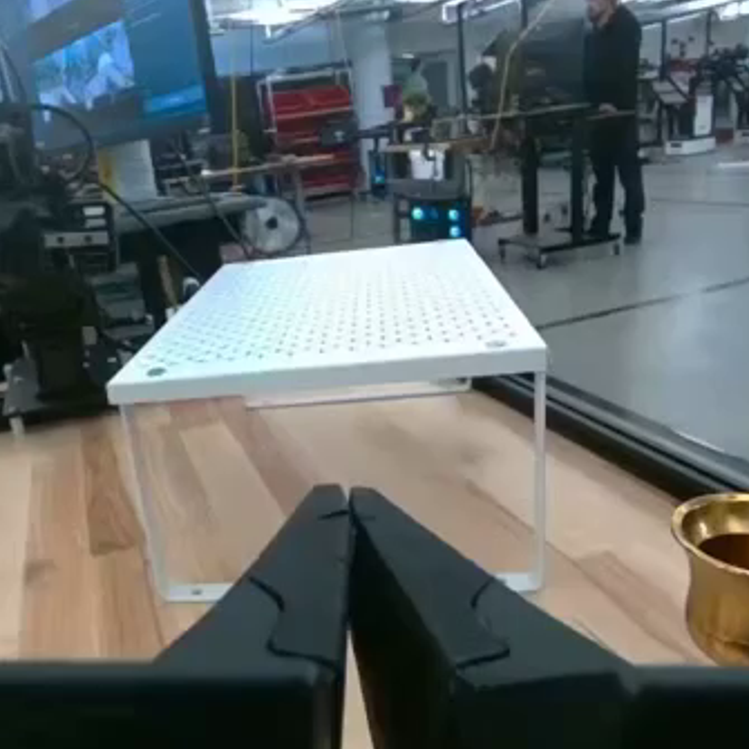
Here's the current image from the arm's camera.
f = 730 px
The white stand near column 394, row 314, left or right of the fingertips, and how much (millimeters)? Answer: 58 right
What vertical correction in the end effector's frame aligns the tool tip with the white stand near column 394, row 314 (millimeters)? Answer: 52 down
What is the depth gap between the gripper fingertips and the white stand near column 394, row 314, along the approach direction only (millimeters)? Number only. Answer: 324
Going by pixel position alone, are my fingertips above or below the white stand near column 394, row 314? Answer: below
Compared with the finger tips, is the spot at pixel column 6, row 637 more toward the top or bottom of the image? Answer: bottom
